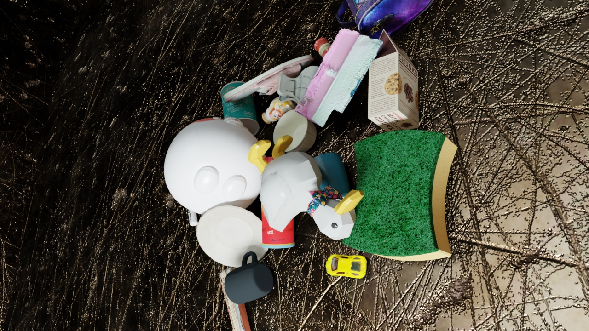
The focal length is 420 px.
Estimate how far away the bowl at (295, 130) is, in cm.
109.6
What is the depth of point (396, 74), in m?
0.890
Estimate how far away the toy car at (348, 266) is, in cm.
90.4
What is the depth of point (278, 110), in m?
1.140
